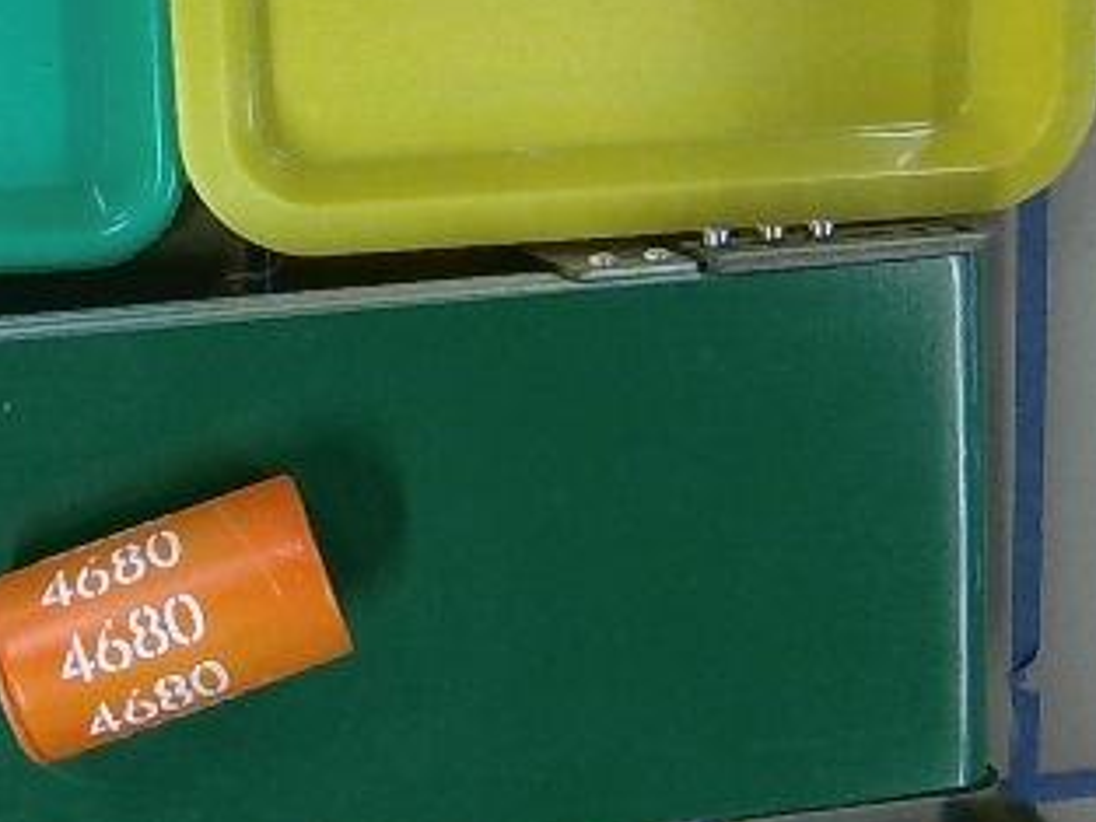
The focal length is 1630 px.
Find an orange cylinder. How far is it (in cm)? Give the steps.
Pixel: (183, 610)
Endpoints: (127, 533), (191, 711)
Span in pixels = sqrt((191 - 127)^2 + (711 - 533)^2) = 189 px
Real span: about 4.5 cm
Depth = focal length * real span / span in pixels = 1630 * 4.5 / 189 = 38.8 cm
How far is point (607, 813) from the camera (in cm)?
43.2
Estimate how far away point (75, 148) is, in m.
0.461
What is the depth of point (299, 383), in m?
0.407
